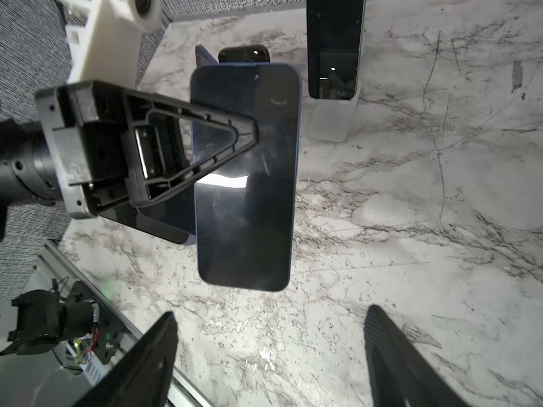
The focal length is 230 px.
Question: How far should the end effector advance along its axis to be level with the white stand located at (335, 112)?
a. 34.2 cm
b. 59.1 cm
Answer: a

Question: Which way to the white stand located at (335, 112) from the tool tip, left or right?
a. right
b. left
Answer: a

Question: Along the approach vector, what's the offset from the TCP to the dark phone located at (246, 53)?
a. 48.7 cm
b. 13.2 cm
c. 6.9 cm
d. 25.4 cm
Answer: d

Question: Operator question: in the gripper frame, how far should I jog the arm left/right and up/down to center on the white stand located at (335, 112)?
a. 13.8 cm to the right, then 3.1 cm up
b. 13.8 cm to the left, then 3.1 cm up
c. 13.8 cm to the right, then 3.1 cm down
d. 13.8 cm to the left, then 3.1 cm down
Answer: a

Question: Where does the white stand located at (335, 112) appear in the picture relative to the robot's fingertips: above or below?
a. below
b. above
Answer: b

